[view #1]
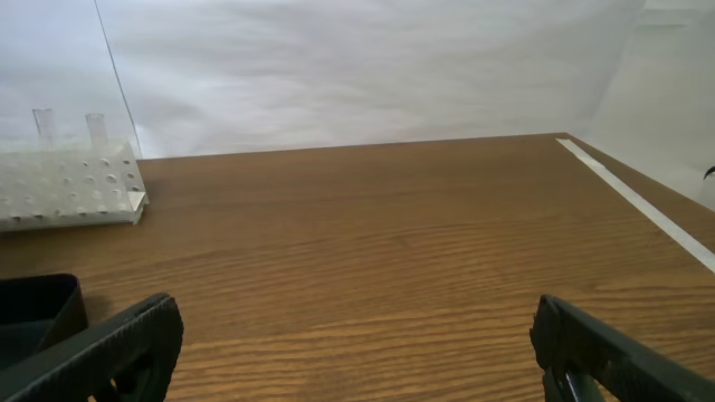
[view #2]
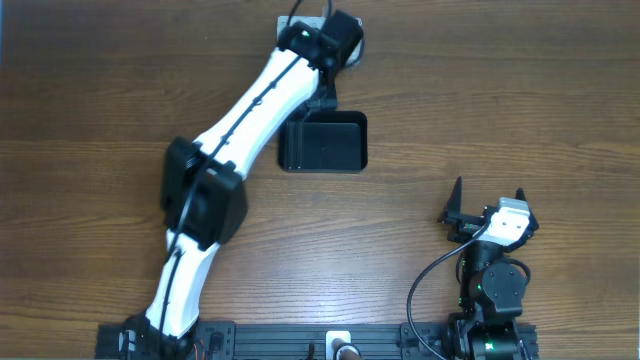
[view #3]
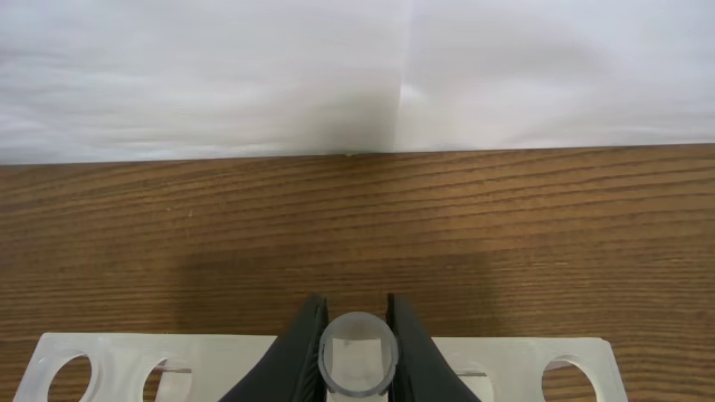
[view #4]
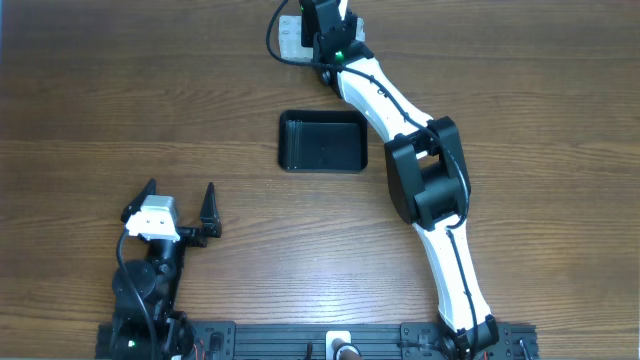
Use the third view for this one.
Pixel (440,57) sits 19.7 cm from the camera.
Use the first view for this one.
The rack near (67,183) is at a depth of 39.9 cm.
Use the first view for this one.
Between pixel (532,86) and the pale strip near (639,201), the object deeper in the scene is pixel (532,86).
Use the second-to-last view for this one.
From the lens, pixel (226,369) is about 11.9 cm away.
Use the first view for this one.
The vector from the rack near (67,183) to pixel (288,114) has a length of 31.1 cm.
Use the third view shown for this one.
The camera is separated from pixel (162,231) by 24.0 cm.
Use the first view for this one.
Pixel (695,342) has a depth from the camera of 30.5 cm.
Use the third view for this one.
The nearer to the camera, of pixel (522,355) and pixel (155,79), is pixel (522,355).
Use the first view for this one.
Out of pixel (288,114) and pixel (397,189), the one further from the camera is pixel (288,114).
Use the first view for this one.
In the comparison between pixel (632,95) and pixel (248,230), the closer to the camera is pixel (248,230).
